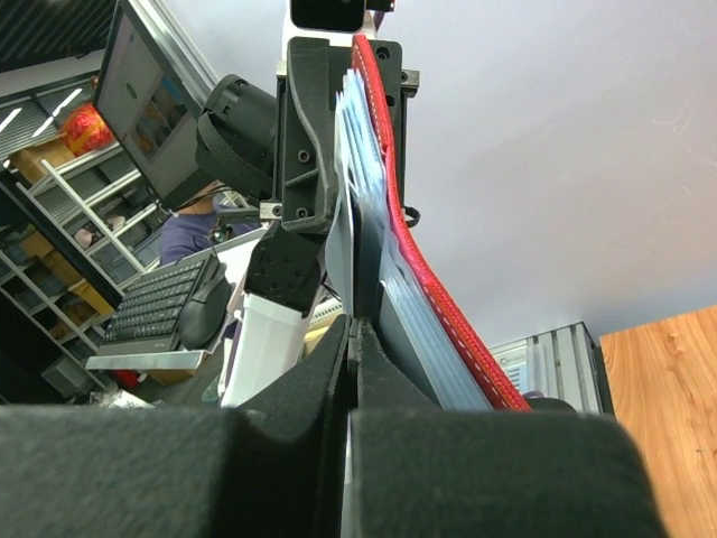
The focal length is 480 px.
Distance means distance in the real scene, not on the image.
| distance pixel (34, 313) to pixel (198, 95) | 404 centimetres |
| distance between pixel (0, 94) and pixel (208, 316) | 423 centimetres |
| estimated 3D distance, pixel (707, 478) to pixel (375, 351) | 52 centimetres |
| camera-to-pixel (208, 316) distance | 57 centimetres |
